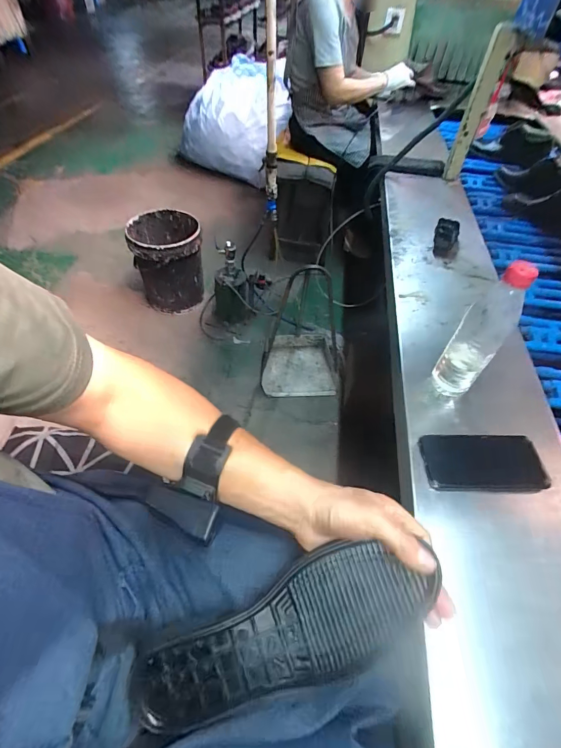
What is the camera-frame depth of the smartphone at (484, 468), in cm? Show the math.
Edge pixels: (423, 463), (542, 463)
Real size across the line of sight ≈ 16.7 cm
Apparent size = 542 - 423 = 119 px
Focal length ≈ 360 px
Distance from the camera = focal length · real size / apparent size = 360 · 16.7 / 119 = 50.5 cm
